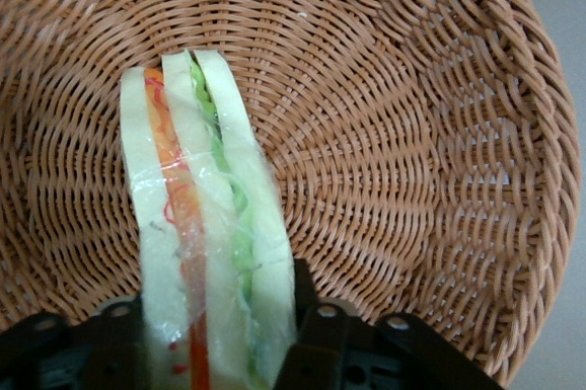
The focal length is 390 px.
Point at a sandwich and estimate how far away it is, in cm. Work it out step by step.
Position in the image: (215, 248)
Edges: (139, 230), (281, 213)
Size in pixels = √((281 - 139)² + (230 - 213)²) = 143 px
True size ≈ 4.6 cm
Distance = focal length × true size / size in pixels = 390 × 4.6 / 143 = 12.5 cm
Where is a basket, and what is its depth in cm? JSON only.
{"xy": [388, 50], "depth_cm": 20.0}
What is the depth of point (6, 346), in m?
0.099
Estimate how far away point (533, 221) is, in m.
0.169
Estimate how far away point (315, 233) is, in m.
0.209
